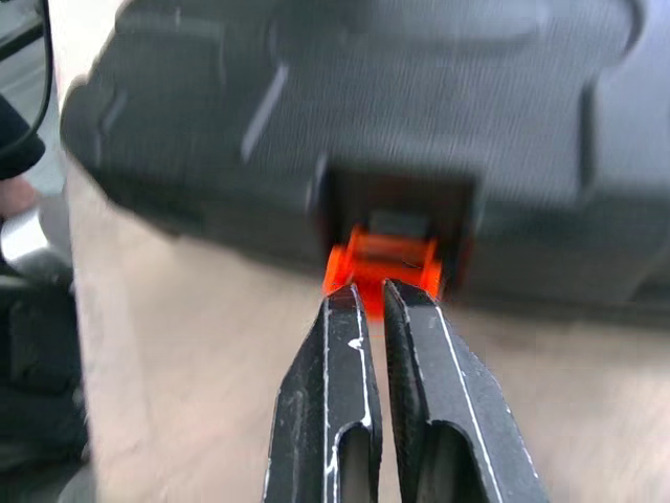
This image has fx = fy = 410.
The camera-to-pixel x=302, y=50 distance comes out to 0.121 m.
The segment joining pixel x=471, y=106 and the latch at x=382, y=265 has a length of 0.045 m.
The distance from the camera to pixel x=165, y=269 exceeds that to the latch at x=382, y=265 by 0.057 m.
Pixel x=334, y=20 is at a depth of 0.124 m.
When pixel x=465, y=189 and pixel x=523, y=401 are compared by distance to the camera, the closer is pixel x=465, y=189.
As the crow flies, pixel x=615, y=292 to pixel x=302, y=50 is 0.110 m.
